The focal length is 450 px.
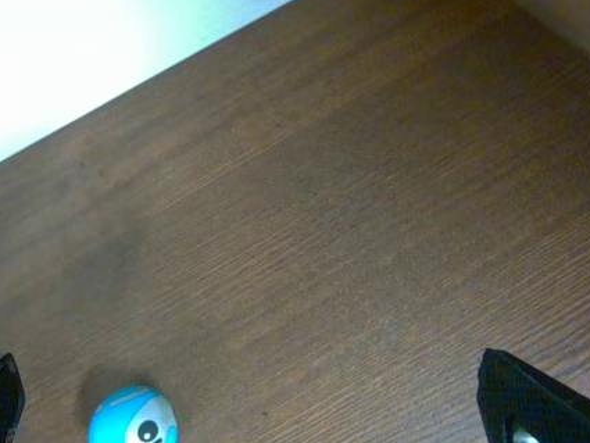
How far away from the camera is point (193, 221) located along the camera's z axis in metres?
0.390

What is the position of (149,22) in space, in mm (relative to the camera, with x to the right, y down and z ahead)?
(-137, -187, 406)

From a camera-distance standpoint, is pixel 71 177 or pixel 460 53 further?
pixel 460 53

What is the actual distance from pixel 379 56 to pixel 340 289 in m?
0.235

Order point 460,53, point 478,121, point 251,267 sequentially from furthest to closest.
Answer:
point 460,53, point 478,121, point 251,267

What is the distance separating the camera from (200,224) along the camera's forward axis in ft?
1.272

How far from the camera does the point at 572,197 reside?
379 mm

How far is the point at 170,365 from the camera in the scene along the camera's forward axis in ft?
1.122

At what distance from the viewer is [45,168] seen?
1.379 feet

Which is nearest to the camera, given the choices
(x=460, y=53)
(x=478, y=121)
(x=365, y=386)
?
(x=365, y=386)

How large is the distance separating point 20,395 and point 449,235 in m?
0.334

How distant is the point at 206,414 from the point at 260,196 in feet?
0.593

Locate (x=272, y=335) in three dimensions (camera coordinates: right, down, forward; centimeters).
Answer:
(-1.8, 8.7, 34.8)

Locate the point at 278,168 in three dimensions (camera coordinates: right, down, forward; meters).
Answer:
(-0.016, -0.047, 0.405)

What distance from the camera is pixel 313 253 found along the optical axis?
0.372 metres

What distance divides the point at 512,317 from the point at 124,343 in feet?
0.965

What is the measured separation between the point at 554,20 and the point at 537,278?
25.3 centimetres

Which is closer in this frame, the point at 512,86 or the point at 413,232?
the point at 413,232

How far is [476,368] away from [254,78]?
318mm

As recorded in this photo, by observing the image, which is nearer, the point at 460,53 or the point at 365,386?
the point at 365,386

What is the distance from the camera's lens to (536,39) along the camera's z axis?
17.45 inches

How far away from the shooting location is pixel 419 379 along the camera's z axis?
33.2 centimetres

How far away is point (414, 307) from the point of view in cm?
35.1
